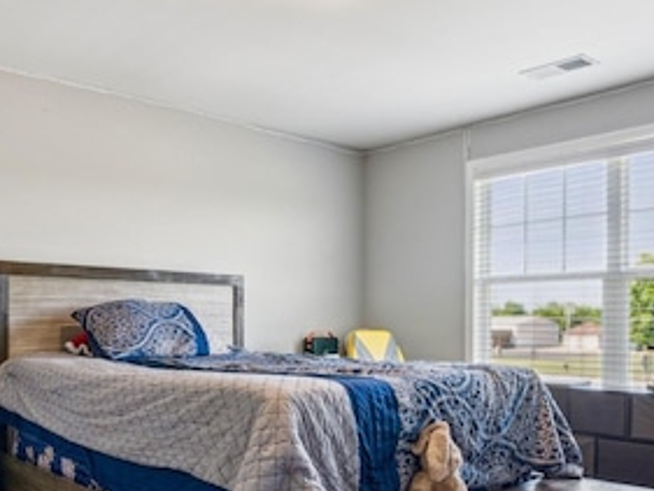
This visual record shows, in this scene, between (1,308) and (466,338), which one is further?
(466,338)

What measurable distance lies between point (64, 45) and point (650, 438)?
11.2 ft

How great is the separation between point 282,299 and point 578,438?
6.75 ft

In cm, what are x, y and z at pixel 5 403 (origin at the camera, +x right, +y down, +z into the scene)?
(-151, 74, 298)

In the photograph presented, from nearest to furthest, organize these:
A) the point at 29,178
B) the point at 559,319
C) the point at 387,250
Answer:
the point at 29,178
the point at 559,319
the point at 387,250

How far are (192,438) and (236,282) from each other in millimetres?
2394

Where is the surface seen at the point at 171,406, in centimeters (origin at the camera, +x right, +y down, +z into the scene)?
(-49, 50, 202)

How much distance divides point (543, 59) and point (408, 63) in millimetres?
656

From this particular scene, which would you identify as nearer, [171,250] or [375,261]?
[171,250]

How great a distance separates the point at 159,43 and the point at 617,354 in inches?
120

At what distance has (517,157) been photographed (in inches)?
178

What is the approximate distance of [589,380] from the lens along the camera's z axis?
4.14 meters

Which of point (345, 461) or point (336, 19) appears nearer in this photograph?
point (345, 461)

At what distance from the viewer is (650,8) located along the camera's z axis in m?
3.16

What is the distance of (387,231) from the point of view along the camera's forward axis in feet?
17.1

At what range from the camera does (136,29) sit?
10.3 ft

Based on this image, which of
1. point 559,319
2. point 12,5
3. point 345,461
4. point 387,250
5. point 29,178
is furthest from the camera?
point 387,250

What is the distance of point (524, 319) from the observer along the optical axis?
14.8ft

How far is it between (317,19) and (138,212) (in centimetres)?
156

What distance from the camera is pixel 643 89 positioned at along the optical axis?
161 inches

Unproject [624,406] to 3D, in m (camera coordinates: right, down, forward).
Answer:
(1.47, 0.82, 3.53)

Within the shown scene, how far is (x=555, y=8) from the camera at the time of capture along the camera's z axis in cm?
311

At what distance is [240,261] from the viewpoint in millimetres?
4498
